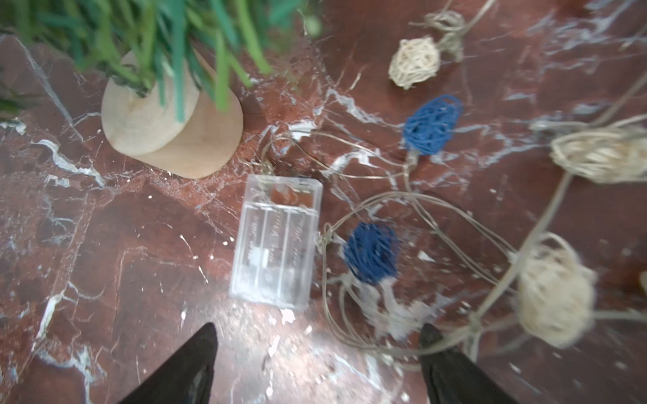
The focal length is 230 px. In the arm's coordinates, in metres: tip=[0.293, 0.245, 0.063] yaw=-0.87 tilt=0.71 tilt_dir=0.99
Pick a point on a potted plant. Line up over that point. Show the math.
Potted plant: at (164, 124)
Spot straight below the gripper: (337, 305)
Gap right in the picture ≈ -0.097 m
Gap up in the picture ≈ 0.103 m
Picture right, in the arm's axes = (cos(yaw), sin(yaw)) = (cos(-0.87), sin(-0.87)) = (0.645, -0.764)
Picture up, in the arm's axes = (-sin(yaw), cos(yaw)) = (0.764, 0.645)
Move = gap right * picture right + gap up * picture up = -0.097 * (0.645, -0.764) + 0.103 * (0.764, 0.645) = (0.016, 0.141) m
Target = tip + move = (0.293, 0.245) + (0.016, 0.141) = (0.309, 0.386) m
Length of the move = sqrt(0.016^2 + 0.141^2) = 0.142 m
Already lined up (within 0.02 m)? 0.142 >= 0.02, so no
